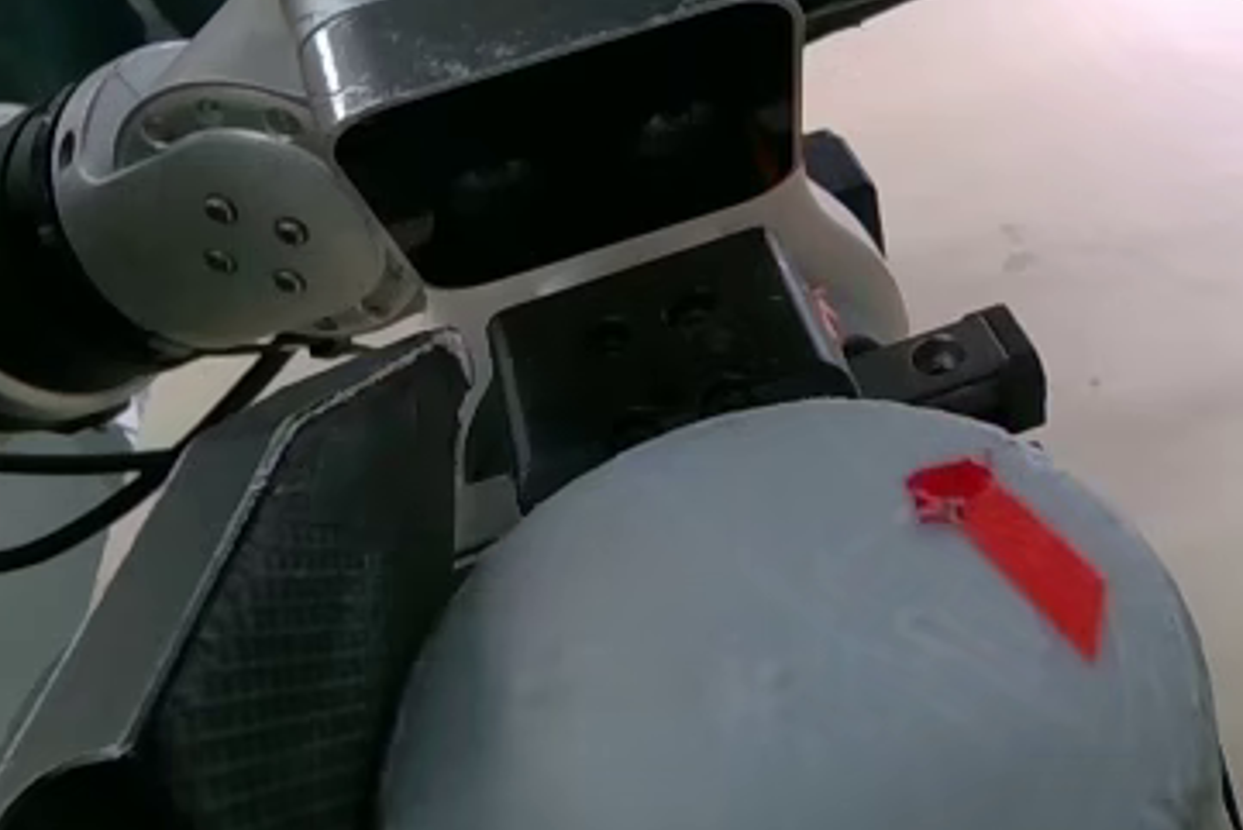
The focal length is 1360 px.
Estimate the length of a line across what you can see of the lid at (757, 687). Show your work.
Physical size: about 4.9 cm
Edges: (392, 732), (1196, 635)
Size in the image = sqrt((1196 - 392)^2 + (732 - 635)^2) = 810 px
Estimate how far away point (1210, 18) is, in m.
0.480
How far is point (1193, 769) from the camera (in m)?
0.073
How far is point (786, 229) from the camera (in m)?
0.147
